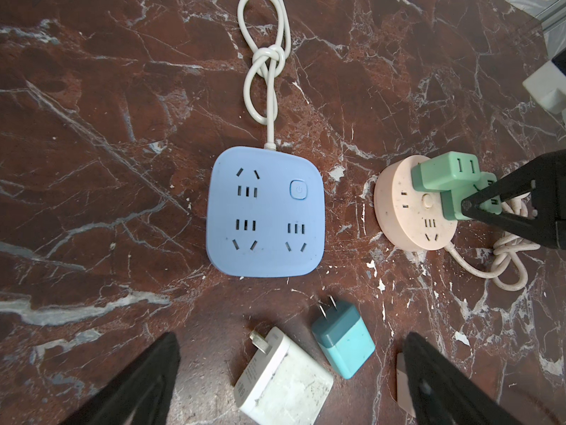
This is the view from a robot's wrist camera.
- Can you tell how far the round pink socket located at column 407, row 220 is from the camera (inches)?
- 9.6 inches.
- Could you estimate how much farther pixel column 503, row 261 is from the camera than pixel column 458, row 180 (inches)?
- 3.4 inches.
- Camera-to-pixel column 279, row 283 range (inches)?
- 8.6 inches.
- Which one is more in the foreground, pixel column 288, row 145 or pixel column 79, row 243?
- Pixel column 79, row 243.
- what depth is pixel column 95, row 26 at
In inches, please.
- 8.0 inches.
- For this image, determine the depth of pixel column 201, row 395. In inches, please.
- 7.3 inches.
